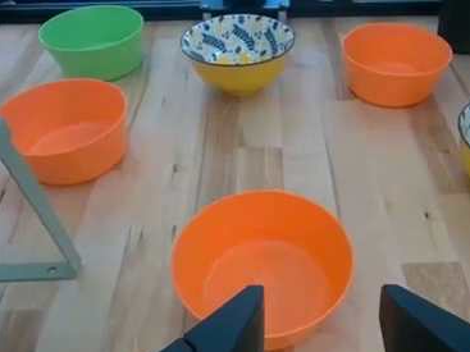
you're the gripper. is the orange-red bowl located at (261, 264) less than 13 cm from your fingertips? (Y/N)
N
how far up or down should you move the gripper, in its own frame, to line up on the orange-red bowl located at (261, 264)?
7.4 cm down
